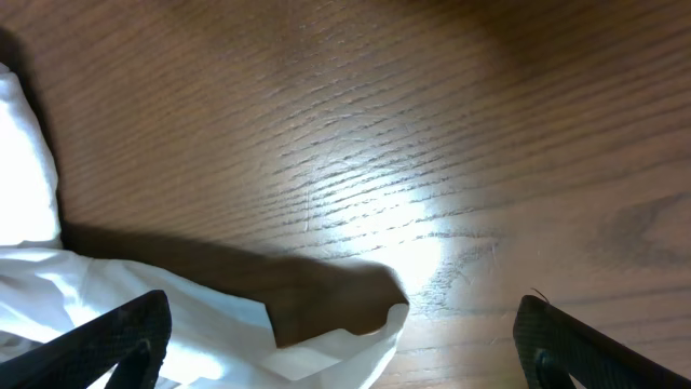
Which is further off, the surface at [476, 293] or the surface at [551, 164]? Return JSON. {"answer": "surface at [476, 293]"}
Depth estimate for the surface at [578, 343], please. Answer in cm. No need to be exact. Return JSON. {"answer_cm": 7}
For this image, is the surface at [105, 256] less than 10 cm away from the camera? Return JSON. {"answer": false}
Please report the distance between the lens and the surface at [376, 371]. Answer in cm. No need to be exact. Return JSON. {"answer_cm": 16}
I want to know how far the surface at [608, 83] is from the camera. Answer in cm. No need to be exact. Return JSON. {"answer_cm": 13}
what's the real distance the surface at [105, 256] to the surface at [476, 293]
Answer in cm. No need to be exact. Return JSON. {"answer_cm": 21}
Say the depth of the surface at [550, 345]. Answer in cm. No need to be exact. Return JSON. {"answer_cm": 8}
The surface at [551, 164] from the surface at [578, 343], distance? Answer in cm. No need to be exact. Return JSON. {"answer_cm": 10}
